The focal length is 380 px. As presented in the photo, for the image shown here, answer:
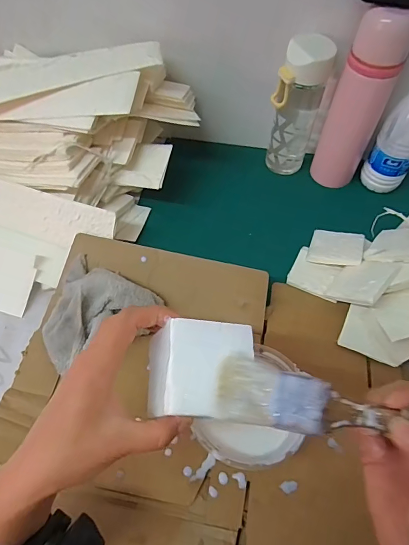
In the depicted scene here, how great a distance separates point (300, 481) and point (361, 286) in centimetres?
22.1

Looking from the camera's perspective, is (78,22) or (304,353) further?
(78,22)

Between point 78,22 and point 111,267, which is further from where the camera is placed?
point 78,22

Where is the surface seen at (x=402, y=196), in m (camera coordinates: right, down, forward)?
(0.306, -0.117, 0.581)

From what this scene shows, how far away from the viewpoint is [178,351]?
0.26 metres

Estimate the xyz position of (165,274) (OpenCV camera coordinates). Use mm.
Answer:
(-50, 3, 481)

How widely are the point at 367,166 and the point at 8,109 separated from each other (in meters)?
0.51

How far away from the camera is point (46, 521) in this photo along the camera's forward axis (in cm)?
28.1

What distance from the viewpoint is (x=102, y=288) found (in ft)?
1.42

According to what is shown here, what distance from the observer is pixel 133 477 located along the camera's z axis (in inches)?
14.52

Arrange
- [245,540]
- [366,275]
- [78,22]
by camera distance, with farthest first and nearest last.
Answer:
[78,22], [366,275], [245,540]

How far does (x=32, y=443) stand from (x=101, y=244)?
28.0 centimetres

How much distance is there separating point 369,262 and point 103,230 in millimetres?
339

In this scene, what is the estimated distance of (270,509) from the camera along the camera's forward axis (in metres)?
0.35

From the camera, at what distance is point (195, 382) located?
0.845 ft

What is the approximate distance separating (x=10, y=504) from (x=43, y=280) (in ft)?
1.00

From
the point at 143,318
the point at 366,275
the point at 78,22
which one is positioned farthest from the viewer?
the point at 78,22

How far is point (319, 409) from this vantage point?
246 millimetres

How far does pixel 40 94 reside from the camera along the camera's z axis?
1.536ft

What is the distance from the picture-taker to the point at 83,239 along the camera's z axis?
48.4 centimetres

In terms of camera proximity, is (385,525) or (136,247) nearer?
(385,525)

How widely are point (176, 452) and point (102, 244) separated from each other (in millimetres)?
262

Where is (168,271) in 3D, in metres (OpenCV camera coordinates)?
(-0.046, -0.001, 0.481)
